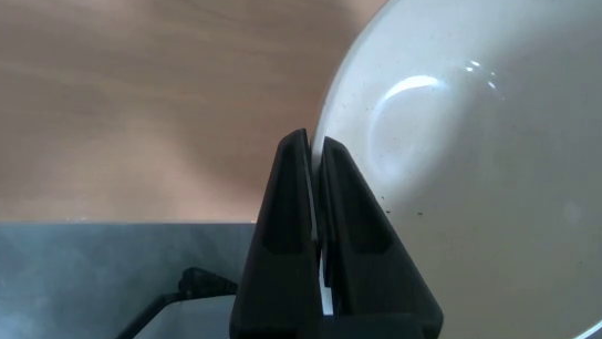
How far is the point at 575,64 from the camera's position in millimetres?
152

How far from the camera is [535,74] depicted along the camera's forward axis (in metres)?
0.159

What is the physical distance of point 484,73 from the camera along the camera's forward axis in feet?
0.538

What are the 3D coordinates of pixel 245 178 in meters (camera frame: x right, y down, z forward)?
(-0.025, 0.004, 0.163)

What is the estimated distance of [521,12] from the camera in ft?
0.470

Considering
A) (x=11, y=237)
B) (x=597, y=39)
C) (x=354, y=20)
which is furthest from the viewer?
(x=11, y=237)

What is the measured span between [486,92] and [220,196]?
129 mm

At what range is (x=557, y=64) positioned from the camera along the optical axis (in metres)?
0.154

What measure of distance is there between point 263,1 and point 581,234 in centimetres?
17.8

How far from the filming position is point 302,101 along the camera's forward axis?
0.184 metres

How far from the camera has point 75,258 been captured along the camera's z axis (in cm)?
78.6

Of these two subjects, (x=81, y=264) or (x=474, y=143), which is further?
(x=81, y=264)

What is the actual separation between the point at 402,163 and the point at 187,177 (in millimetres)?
95

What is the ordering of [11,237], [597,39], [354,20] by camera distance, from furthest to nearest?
[11,237], [354,20], [597,39]

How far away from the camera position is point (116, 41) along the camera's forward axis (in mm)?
142

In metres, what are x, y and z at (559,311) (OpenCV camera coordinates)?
(0.103, 0.057, 0.149)

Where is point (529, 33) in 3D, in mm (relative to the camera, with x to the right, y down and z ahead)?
(94, -56, 150)

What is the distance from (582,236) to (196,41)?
0.187 meters

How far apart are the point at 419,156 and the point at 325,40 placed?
0.079 metres

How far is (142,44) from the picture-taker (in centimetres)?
14.7

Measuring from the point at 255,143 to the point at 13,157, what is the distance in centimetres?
9.2

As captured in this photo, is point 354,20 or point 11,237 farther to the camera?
point 11,237
